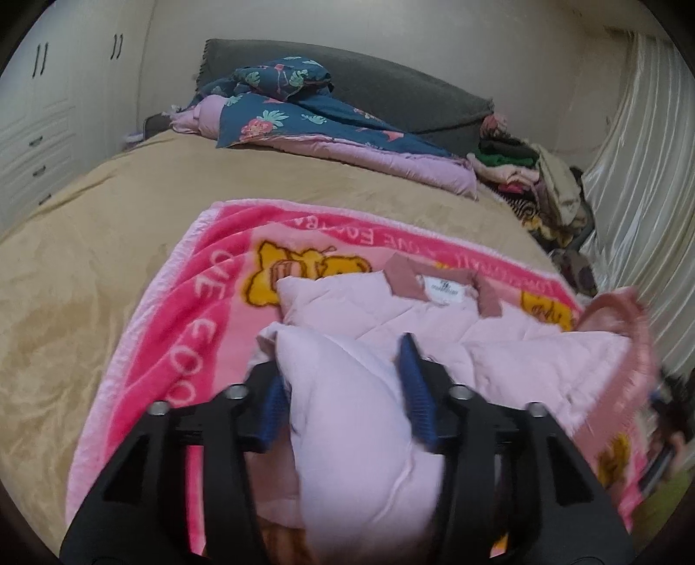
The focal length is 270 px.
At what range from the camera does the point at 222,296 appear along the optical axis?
1.151 ft

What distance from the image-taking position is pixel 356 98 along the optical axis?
4.999 ft

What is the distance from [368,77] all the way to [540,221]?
1.535m

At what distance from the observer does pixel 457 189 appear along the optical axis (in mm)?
1139

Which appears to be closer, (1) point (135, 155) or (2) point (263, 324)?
(2) point (263, 324)

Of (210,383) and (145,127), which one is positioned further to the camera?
(145,127)

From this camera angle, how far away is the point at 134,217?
466mm

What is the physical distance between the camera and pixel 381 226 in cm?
63.0

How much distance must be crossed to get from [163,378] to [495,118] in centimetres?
221.3

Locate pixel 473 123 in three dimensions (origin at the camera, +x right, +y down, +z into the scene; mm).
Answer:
(950, -1146, 1608)

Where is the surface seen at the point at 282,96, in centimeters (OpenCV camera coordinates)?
(-31.2, -85.8, 104.3)

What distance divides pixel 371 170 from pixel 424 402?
1117mm

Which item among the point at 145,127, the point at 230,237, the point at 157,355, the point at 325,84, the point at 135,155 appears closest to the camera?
the point at 157,355

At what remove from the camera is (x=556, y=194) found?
1.309 metres

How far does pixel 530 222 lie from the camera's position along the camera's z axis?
144.0 centimetres

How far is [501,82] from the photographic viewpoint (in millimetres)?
1503

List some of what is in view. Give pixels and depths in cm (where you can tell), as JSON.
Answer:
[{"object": "blue floral quilt", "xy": [304, 117], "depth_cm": 100.8}, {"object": "pink quilted jacket", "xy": [434, 330], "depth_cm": 31.5}, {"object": "tan bed", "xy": [79, 269]}, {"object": "bright pink bear blanket", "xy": [200, 304], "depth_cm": 32.9}]

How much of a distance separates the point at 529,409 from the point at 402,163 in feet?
3.815
